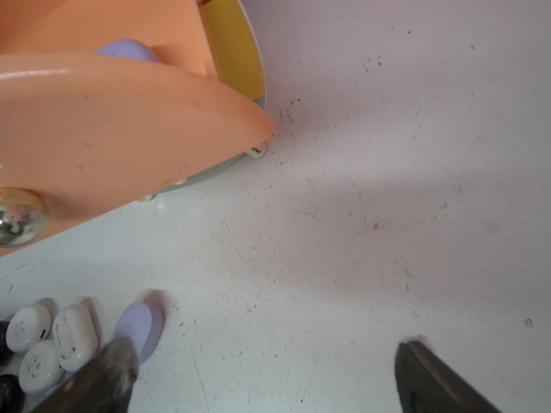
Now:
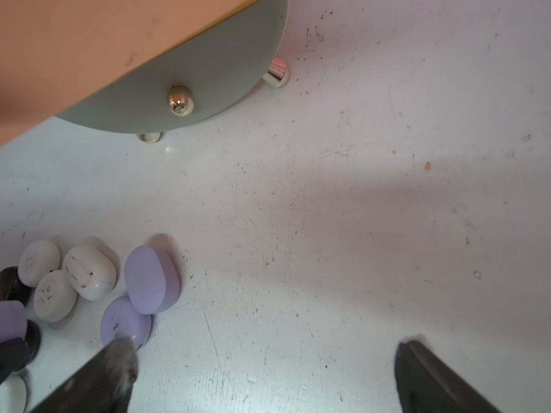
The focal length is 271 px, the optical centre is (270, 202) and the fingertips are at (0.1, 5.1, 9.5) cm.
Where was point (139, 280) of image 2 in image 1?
[131, 332]
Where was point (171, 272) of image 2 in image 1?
[161, 322]
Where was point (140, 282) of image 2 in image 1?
[133, 333]
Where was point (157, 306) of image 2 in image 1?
[149, 354]
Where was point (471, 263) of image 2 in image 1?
[410, 304]
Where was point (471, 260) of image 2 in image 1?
[411, 302]
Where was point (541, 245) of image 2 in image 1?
[458, 289]
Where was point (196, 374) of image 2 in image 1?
out of view
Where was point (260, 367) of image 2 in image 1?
[244, 406]
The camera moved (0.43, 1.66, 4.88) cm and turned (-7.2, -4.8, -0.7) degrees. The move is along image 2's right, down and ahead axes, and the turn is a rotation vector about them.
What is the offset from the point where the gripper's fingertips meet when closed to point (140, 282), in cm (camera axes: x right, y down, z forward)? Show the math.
Match in image 1: (133, 333)
Lens distortion: small
Without the rotation = (133, 333) rotated by (7.2, 4.8, 0.7) degrees = (165, 288)
Shift in x = 165 - 140 = 25 px
Pixels from centre = 165 - 270 = -105 px
Depth = (focal length * move right - pixels from centre * move ahead) / shift = (271 * 0.43 - (-105) * 4.88) / 25 = (116.53 - (-512.4)) / 25 = 628.93 / 25 = 25.2 cm
Right of the camera ~ -12.1 cm
Down from the camera ~ 6.9 cm
Offset = (right, down, depth) - fingertips = (-12.1, 6.9, 25.2) - (0.1, 5.1, 9.5) = (-12.2, 1.8, 15.7) cm
Is that point where the fingertips would close? no
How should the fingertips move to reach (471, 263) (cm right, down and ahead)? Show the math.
Match in image 1: (410, 304)
Lens distortion: small
Without the rotation = (410, 304) rotated by (7.2, 4.8, 0.7) degrees = (433, 272)
Shift in x = 433 - 471 = -38 px
Pixels from centre = 433 - 270 = 163 px
Depth = (focal length * move right - pixels from centre * move ahead) / shift = (271 * 0.43 - 163 * 4.88) / (-38) = (116.53 - 795.44) / (-38) = -678.91 / (-38) = 17.9 cm
Right of the camera ~ 13.4 cm
Down from the camera ~ 3.7 cm
Offset = (right, down, depth) - fingertips = (13.4, 3.7, 17.9) - (0.1, 5.1, 9.5) = (13.3, -1.4, 8.4) cm
Is that point where the fingertips would close? no
